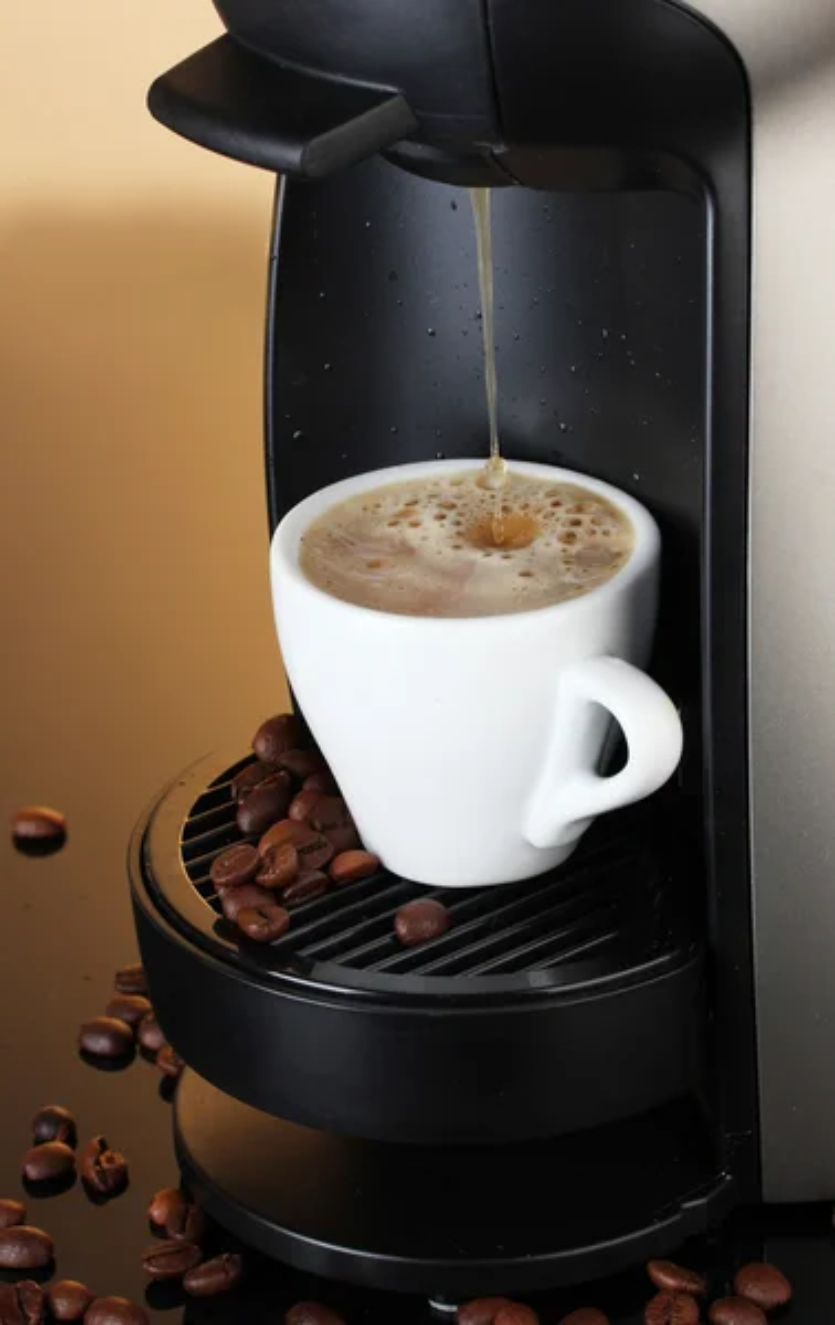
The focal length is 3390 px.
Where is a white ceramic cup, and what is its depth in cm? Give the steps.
Position in the image: (480, 707)
Opposite edges: (286, 654), (679, 756)
Span in the image = √((679 - 286)² + (756 - 654)²) = 406 px
True span ≈ 8.5 cm
Distance = focal length × true span / span in the image = 3390 × 8.5 / 406 = 71.0 cm
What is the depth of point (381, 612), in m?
0.70
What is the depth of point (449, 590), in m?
0.72
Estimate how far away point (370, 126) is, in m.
0.64
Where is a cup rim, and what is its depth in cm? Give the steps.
Position in the image: (434, 467)
Opposite edges: (275, 542), (659, 546)
Span in the image = √((659 - 275)² + (546 - 542)²) = 384 px
True span ≈ 8.3 cm
Distance = focal length × true span / span in the image = 3390 × 8.3 / 384 = 73.3 cm
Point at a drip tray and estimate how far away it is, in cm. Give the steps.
Position in the image: (436, 1008)
Opposite edges: (144, 959), (701, 1016)
Span in the image = √((701 - 144)² + (1016 - 959)²) = 560 px
True span ≈ 11.7 cm
Distance = focal length × true span / span in the image = 3390 × 11.7 / 560 = 70.8 cm
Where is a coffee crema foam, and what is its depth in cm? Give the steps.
Position in the image: (464, 546)
Opposite edges: (301, 555), (632, 537)
Span in the image = √((632 - 301)² + (555 - 537)²) = 331 px
True span ≈ 7.2 cm
Distance = focal length × true span / span in the image = 3390 × 7.2 / 331 = 73.7 cm
